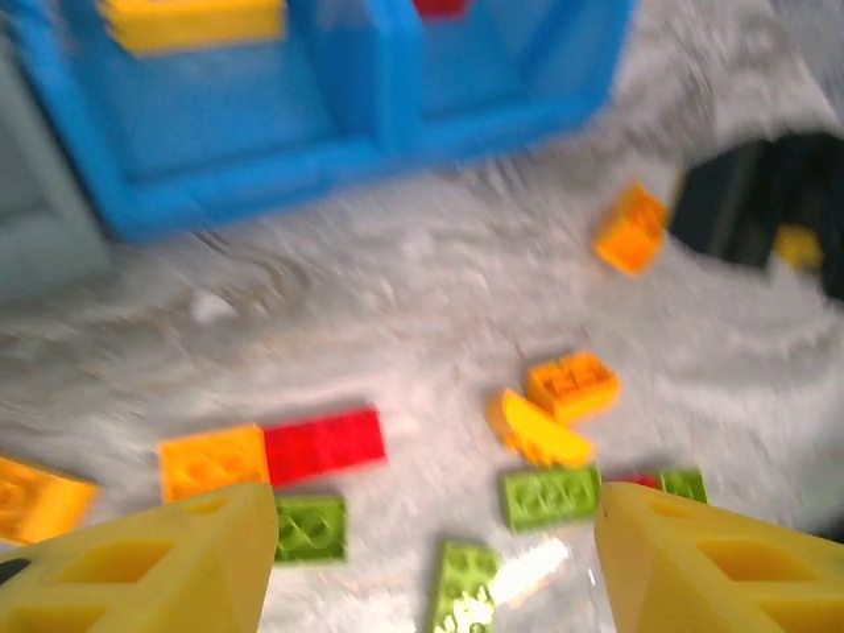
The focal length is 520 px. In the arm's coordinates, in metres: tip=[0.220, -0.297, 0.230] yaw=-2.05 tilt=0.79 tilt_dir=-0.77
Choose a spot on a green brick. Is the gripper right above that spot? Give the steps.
Green brick: at (311, 521)
Going straight down, the gripper lands at: (329, 489)
Offset right in the image ~ -0.010 m
Offset up in the image ~ -0.016 m
Image right, in the arm's axes = (cos(yaw), sin(yaw)) = (cos(-2.05), sin(-2.05)) = (-0.461, -0.887)
Image up, in the arm's axes = (-sin(yaw), cos(yaw)) = (0.887, -0.461)
Move = offset right * image right + offset up * image up = -0.010 * (-0.461, -0.887) + (-0.016) * (0.887, -0.461) = (-0.010, 0.016) m
New position = tip + move = (0.220, -0.297) + (-0.010, 0.016) = (0.210, -0.281) m
Length of the move = sqrt((-0.010)**2 + 0.016**2) = 0.019 m
Lined up (within 0.02 m)? 0.019 < 0.02, so yes
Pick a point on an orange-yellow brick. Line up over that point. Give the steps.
Orange-yellow brick: at (203, 462)
Going straight down, the gripper lands at: (329, 489)
Offset right in the image ~ -0.064 m
Offset up in the image ~ 0.013 m
Image right, in the arm's axes = (cos(yaw), sin(yaw)) = (cos(-2.05), sin(-2.05)) = (-0.461, -0.887)
Image up, in the arm's axes = (-sin(yaw), cos(yaw)) = (0.887, -0.461)
Move = offset right * image right + offset up * image up = -0.064 * (-0.461, -0.887) + 0.013 * (0.887, -0.461) = (0.041, 0.051) m
New position = tip + move = (0.220, -0.297) + (0.041, 0.051) = (0.261, -0.246) m
Length of the move = sqrt(0.041**2 + 0.051**2) = 0.065 m
Lined up before the move (within 0.02 m)? 0.065 >= 0.02, so no
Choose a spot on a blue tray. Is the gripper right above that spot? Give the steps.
Blue tray: at (201, 139)
Going straight down, the gripper lands at: (329, 489)
Offset right in the image ~ -0.092 m
Offset up in the image ~ 0.205 m
Image right, in the arm's axes = (cos(yaw), sin(yaw)) = (cos(-2.05), sin(-2.05)) = (-0.461, -0.887)
Image up, in the arm's axes = (-sin(yaw), cos(yaw)) = (0.887, -0.461)
Move = offset right * image right + offset up * image up = -0.092 * (-0.461, -0.887) + 0.205 * (0.887, -0.461) = (0.224, -0.013) m
New position = tip + move = (0.220, -0.297) + (0.224, -0.013) = (0.444, -0.310) m
Length of the move = sqrt(0.224**2 + (-0.013)**2) = 0.224 m
Lined up (within 0.02 m)? 0.224 >= 0.02, so no
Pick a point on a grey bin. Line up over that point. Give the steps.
Grey bin: at (54, 247)
Going straight down, the gripper lands at: (329, 489)
Offset right in the image ~ -0.134 m
Offset up in the image ~ 0.104 m
Image right, in the arm's axes = (cos(yaw), sin(yaw)) = (cos(-2.05), sin(-2.05)) = (-0.461, -0.887)
Image up, in the arm's axes = (-sin(yaw), cos(yaw)) = (0.887, -0.461)
Move = offset right * image right + offset up * image up = -0.134 * (-0.461, -0.887) + 0.104 * (0.887, -0.461) = (0.154, 0.071) m
New position = tip + move = (0.220, -0.297) + (0.154, 0.071) = (0.374, -0.226) m
Length of the move = sqrt(0.154**2 + 0.071**2) = 0.170 m
Lined up before the move (within 0.02 m)? 0.170 >= 0.02, so no
